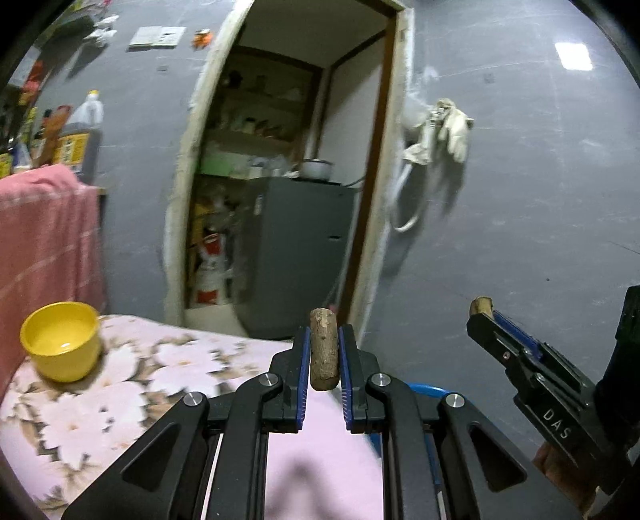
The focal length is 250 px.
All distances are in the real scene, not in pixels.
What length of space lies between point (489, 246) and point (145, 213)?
1.01m

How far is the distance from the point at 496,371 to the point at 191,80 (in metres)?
1.24

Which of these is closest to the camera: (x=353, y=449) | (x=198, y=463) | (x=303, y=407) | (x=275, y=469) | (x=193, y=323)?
(x=198, y=463)

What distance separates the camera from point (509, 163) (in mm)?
536

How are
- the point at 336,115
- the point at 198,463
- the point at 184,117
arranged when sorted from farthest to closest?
the point at 336,115, the point at 184,117, the point at 198,463

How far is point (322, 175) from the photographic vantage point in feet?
4.19

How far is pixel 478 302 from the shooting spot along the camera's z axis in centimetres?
15.0

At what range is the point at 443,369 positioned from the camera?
0.74m

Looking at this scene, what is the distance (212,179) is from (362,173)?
42.31 inches

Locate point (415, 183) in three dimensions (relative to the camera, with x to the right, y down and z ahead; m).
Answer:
(0.367, -0.335, 0.863)

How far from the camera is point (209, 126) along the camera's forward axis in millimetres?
1505

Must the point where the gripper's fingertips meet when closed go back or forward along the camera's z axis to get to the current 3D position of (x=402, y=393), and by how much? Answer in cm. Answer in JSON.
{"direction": "back", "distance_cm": 6.0}

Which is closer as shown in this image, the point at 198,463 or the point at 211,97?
the point at 198,463

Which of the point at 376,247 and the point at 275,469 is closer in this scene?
the point at 275,469

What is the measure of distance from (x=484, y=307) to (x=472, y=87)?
95.0cm

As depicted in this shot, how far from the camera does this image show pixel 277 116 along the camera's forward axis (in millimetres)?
1732

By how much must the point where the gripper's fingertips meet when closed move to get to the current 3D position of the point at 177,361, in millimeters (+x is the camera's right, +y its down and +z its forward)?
(-189, 86, 136)

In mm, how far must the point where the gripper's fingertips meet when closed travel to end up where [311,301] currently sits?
1190

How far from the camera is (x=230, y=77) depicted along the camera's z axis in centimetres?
143.7

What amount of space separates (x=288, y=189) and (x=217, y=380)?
95.3cm

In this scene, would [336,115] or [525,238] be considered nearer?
[525,238]

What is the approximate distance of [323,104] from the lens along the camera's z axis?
170.4 cm

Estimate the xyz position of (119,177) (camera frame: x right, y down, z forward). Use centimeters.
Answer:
(-54.9, -25.3, 46.4)

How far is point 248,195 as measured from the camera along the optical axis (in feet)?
4.16

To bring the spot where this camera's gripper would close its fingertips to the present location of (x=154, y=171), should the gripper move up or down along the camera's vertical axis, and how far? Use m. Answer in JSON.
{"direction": "up", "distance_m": 0.302}

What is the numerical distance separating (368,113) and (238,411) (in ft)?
4.98

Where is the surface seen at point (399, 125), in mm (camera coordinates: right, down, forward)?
(307, -568, 816)
